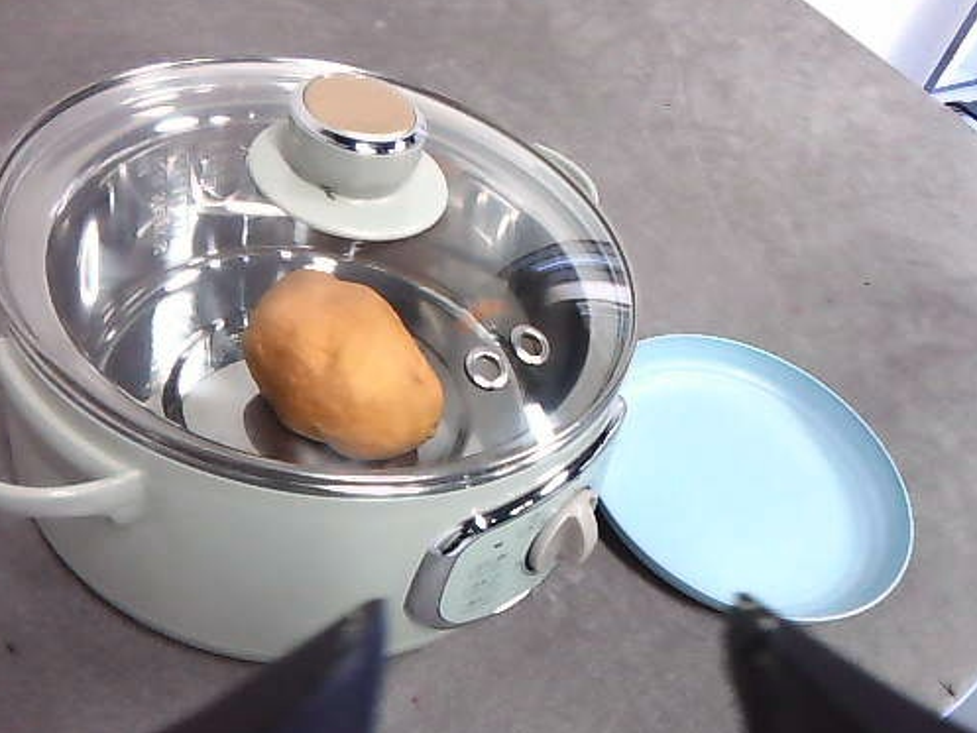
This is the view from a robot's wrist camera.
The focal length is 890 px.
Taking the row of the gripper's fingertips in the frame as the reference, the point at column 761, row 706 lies below it.
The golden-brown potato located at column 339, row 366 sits 255 millimetres from the gripper's fingertips.
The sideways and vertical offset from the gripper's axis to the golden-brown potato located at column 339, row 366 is 90 millimetres to the left and 26 millimetres down.
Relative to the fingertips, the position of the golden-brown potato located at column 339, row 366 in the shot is higher.
